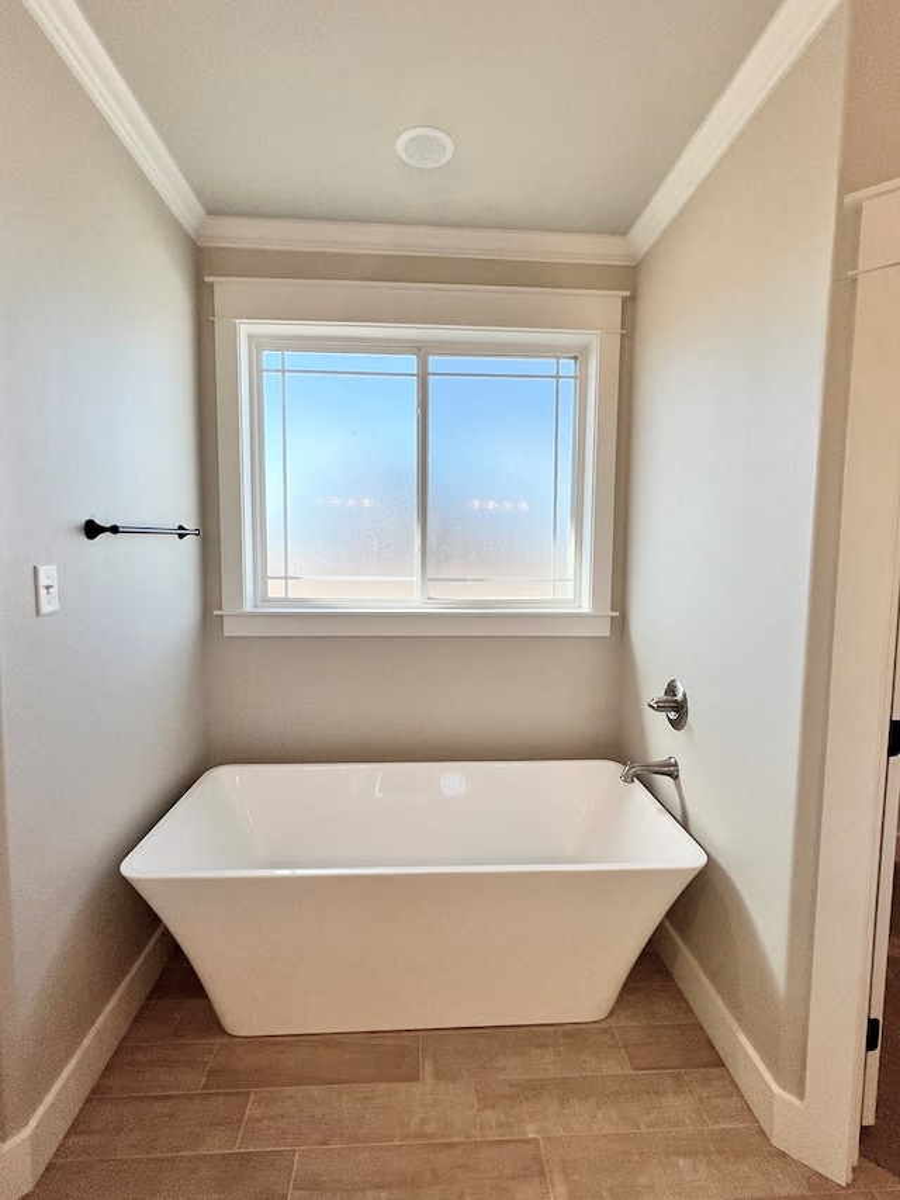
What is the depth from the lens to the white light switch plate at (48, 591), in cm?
136.7
